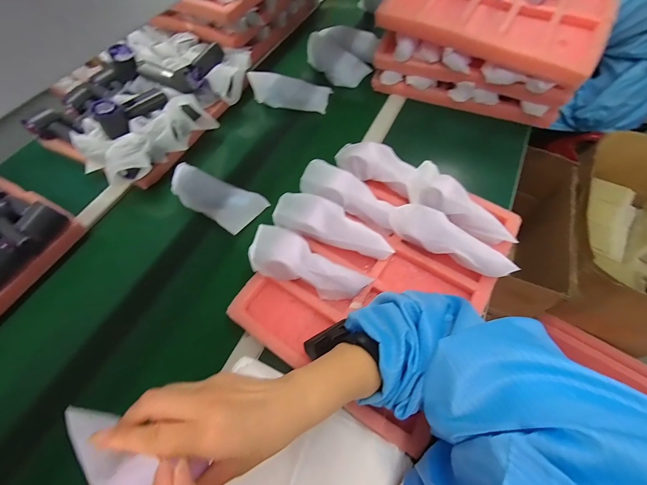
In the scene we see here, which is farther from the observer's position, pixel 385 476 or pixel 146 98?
pixel 146 98

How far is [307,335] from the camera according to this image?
1.520ft

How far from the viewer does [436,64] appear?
649 mm

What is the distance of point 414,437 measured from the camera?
0.38m

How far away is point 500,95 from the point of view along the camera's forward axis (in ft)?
2.16

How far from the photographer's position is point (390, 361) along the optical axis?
312 mm

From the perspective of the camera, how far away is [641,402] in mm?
188

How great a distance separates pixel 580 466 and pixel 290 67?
1228 millimetres

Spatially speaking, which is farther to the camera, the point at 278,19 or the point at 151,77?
the point at 278,19

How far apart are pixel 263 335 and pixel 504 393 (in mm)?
321

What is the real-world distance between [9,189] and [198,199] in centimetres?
43.8

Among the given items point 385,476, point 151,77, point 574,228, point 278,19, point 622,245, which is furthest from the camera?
point 622,245

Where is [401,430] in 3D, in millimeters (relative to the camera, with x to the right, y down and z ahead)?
(102, 243, 379)

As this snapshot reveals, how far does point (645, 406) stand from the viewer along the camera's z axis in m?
0.19

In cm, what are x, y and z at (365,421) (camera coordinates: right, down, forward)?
(5.5, 23.2, 37.8)

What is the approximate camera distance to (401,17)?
24.01 inches

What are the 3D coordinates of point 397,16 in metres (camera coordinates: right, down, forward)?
(0.155, -0.474, 0.611)

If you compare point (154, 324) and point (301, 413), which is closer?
point (301, 413)

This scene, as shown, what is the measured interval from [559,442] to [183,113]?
75.8cm

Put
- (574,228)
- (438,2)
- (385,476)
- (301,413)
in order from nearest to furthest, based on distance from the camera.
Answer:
1. (301,413)
2. (385,476)
3. (438,2)
4. (574,228)

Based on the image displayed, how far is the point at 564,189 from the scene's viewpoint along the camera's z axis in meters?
1.01

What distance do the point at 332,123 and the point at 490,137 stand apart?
0.40 m

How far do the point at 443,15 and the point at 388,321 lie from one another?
638mm
